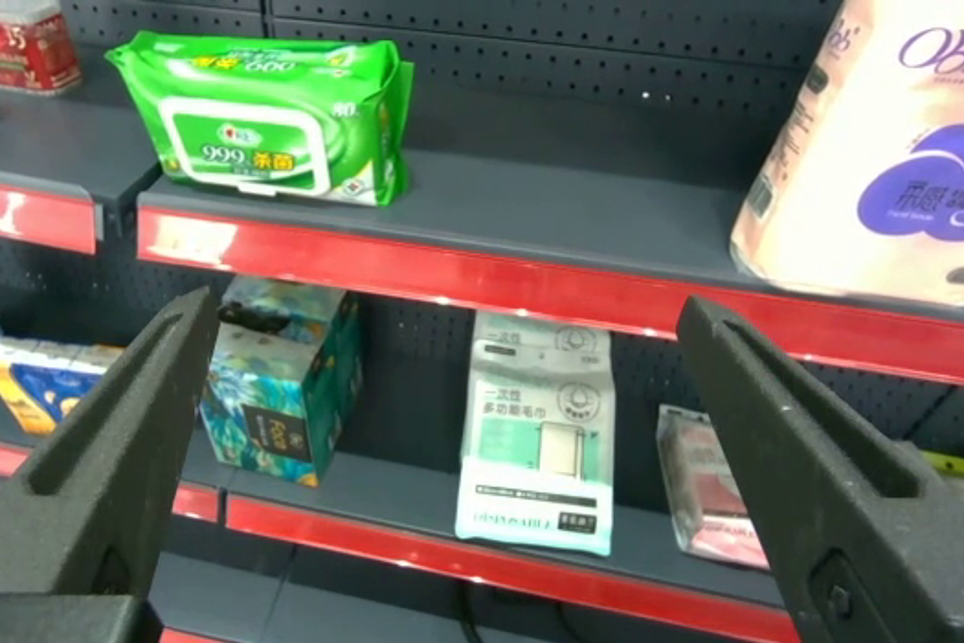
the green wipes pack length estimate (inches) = 7.0
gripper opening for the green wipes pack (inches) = 4.0
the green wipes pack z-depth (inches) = 15.1
